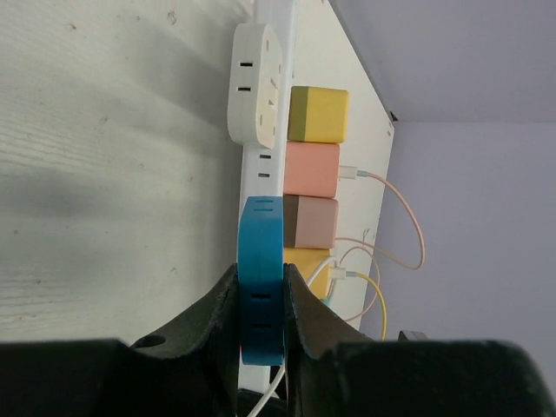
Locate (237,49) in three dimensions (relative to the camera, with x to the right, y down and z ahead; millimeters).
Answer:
(-25, -88, 184)

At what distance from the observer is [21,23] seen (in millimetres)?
148

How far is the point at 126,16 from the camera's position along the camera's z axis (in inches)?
7.42

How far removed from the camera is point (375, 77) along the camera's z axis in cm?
63.3

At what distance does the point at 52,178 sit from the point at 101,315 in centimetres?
8.6

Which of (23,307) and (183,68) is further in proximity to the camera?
(183,68)

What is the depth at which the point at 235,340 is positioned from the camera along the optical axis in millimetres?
118

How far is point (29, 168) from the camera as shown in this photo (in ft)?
0.519

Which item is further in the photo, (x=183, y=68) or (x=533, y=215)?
(x=533, y=215)

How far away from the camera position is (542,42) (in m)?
0.459

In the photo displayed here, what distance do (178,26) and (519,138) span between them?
29.62 inches

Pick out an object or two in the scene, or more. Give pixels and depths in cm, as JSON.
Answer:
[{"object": "flat blue plug", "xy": [261, 235], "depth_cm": 12.3}, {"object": "white multi-hole adapter", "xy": [254, 85], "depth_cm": 18.1}]

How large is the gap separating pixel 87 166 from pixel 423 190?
2.422 ft

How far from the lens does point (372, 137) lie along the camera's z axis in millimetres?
626

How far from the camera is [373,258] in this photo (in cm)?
75.2

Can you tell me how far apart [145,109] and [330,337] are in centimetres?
18.8

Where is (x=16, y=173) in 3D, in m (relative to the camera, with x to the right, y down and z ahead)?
(-0.123, -0.018, 0.154)

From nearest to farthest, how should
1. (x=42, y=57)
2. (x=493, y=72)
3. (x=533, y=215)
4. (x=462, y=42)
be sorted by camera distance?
1. (x=42, y=57)
2. (x=462, y=42)
3. (x=493, y=72)
4. (x=533, y=215)
